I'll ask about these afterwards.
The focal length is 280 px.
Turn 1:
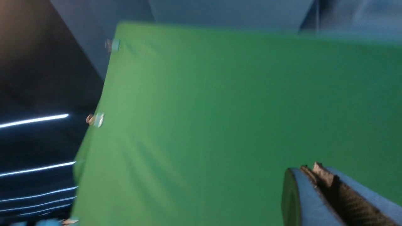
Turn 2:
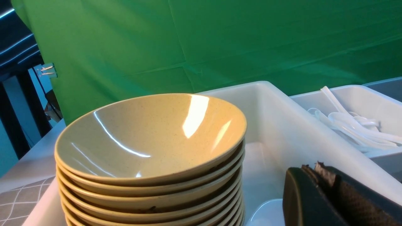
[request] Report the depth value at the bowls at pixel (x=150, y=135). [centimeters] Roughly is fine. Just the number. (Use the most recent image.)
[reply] 42
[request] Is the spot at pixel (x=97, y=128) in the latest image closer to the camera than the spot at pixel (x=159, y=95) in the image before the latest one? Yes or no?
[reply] Yes.
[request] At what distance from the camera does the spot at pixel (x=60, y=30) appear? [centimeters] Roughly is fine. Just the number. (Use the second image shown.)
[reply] 65
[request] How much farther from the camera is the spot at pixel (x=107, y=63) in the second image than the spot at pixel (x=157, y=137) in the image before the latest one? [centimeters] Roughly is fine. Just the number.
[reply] 19
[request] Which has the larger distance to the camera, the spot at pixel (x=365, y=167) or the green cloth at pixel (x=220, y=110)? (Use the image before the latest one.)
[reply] green cloth at pixel (x=220, y=110)
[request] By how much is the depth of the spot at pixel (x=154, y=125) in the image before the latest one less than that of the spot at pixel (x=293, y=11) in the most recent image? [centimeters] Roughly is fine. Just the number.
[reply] 14
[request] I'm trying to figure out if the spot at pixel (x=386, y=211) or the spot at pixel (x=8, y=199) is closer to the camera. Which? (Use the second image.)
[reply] spot at pixel (x=386, y=211)
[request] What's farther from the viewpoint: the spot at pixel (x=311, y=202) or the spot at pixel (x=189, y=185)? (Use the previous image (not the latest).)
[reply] spot at pixel (x=189, y=185)
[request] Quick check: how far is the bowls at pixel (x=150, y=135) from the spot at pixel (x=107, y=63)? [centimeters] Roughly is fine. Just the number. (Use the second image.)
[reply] 35
